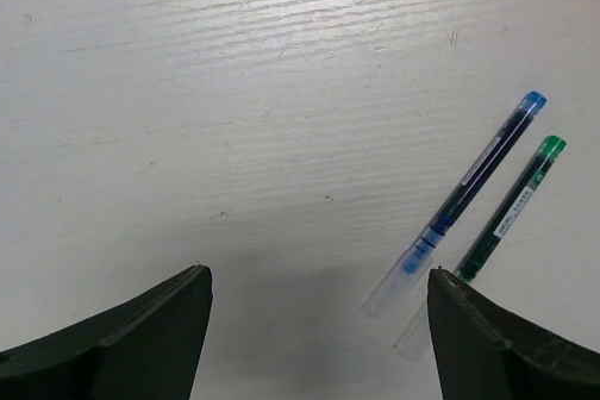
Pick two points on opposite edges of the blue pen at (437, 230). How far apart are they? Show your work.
Actual span ≈ 14.4 cm
Edge pixels: (372, 315), (543, 96)
Span in pixels = √((543 − 372)² + (315 − 96)²) = 278 px
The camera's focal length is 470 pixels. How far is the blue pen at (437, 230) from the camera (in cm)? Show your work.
Distance = focal length × actual span ÷ span in pixels = 470 × 14.4 ÷ 278 = 24.3 cm
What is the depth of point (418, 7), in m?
0.22
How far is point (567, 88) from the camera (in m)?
0.24
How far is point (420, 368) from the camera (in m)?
0.27
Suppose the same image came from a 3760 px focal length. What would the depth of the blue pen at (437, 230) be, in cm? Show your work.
Distance = focal length × actual span ÷ span in pixels = 3760 × 14.4 ÷ 278 = 194.8 cm
